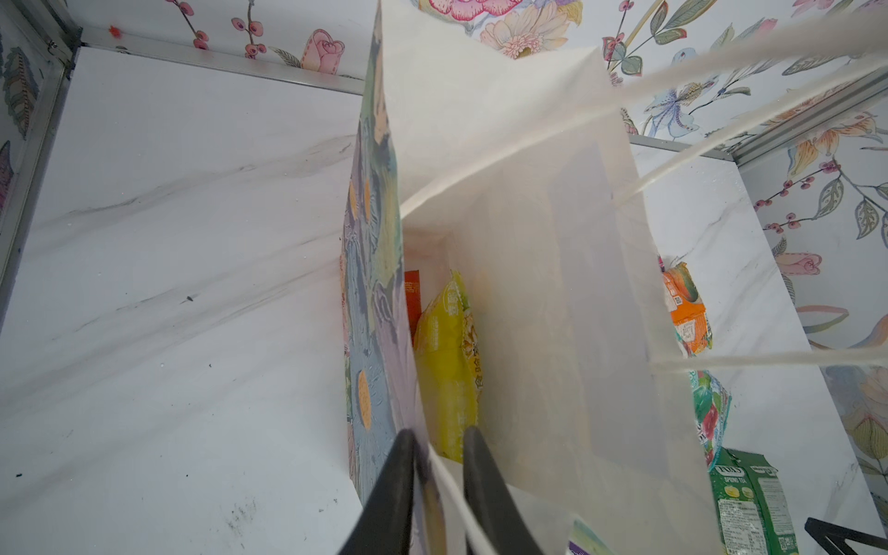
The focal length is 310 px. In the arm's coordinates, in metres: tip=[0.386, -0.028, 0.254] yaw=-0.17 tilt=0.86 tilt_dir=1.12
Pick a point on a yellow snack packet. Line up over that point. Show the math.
Yellow snack packet: at (445, 340)
Spot straight below the gripper: (437, 449)
Gap right in the picture: about 0.042 m
Gap up in the picture: about 0.048 m
Picture right, in the arm's axes = (cos(yaw), sin(yaw)) = (cos(-0.17), sin(-0.17)) = (0.986, -0.169)
Picture up, in the arm's axes = (-sin(yaw), cos(yaw)) = (0.169, 0.986)
Move = gap right * picture right + gap up * picture up = 0.042 * (0.986, -0.169) + 0.048 * (0.169, 0.986) = (0.050, 0.040) m
New position = tip + move = (0.386, -0.028) + (0.050, 0.040) = (0.436, 0.012) m
Distance to move = sqrt(0.050^2 + 0.040^2) = 0.064 m
Lined up before the move (within 0.02 m)? 0.064 >= 0.02, so no
